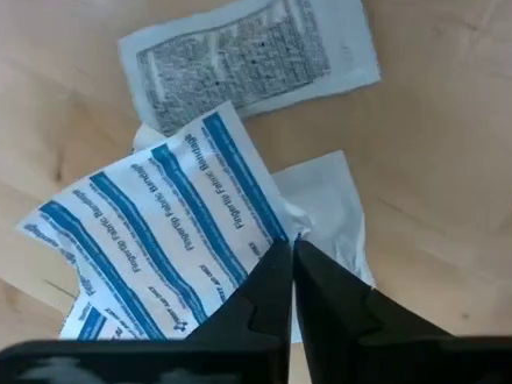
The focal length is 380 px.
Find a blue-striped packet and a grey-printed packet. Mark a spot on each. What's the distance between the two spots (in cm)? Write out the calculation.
Blue-striped packet: at (162, 222), depth ≈ 11.0 cm
Grey-printed packet: at (248, 54), depth ≈ 8.9 cm
Difference in the image plane ≈ 4.9 cm
Depth difference = 11.0 − 8.9 = 2.1 cm
Total distance = √(difference in the image plane² + depth difference²) = √(4.9² + 2.1²) = 5.3 cm
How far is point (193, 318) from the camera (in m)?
0.120
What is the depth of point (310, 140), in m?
0.095
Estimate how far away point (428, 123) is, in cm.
8.7
